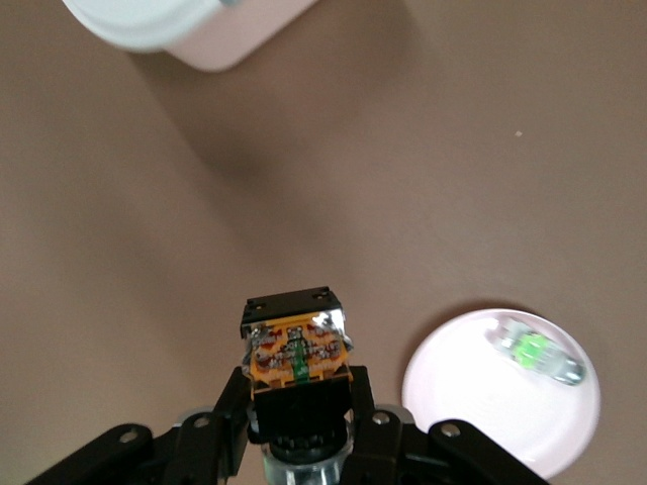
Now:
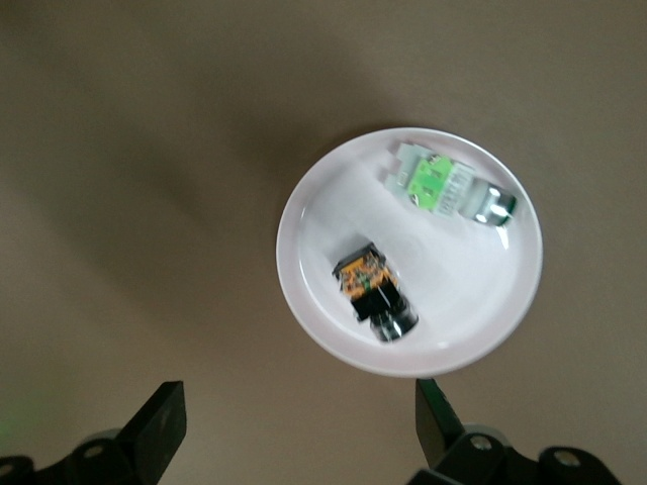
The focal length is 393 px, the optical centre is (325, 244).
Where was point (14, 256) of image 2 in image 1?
[176, 346]
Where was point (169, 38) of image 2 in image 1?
[354, 219]
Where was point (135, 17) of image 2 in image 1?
[333, 201]
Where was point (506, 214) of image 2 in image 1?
[577, 378]
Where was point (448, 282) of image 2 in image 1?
[523, 415]
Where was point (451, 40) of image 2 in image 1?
[546, 257]
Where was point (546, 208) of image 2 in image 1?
[597, 373]
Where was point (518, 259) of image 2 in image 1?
[577, 406]
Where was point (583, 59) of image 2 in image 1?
[627, 283]
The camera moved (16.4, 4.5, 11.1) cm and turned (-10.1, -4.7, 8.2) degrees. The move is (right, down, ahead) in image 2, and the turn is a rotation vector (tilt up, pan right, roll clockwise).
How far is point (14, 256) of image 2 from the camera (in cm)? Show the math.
Match in image 1: (176, 346)
Lens distortion: small
With the camera's turn undone = (176, 346) rotated by (10.1, 4.7, -8.2) degrees = (226, 290)
Parallax in x = 226 - 14 = 212 px
Pixels from centre = 226 - 325 = -99 px
Depth = (focal length * move right - pixels from centre * move ahead) / parallax = (393 * 16.4 - (-99) * 11.1) / 212 = (6445.2 - (-1098.9)) / 212 = 7544.1 / 212 = 35.6 cm
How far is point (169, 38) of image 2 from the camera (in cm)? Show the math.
Match in image 1: (354, 219)
Lens distortion: small
With the camera's turn undone = (354, 219) rotated by (10.1, 4.7, -8.2) degrees = (379, 141)
Parallax in x = 379 - 169 = 210 px
Pixels from centre = 379 - 325 = 54 px
Depth = (focal length * move right - pixels from centre * move ahead) / parallax = (393 * 16.4 - 54 * 11.1) / 210 = (6445.2 - 599.4) / 210 = 5845.8 / 210 = 27.8 cm
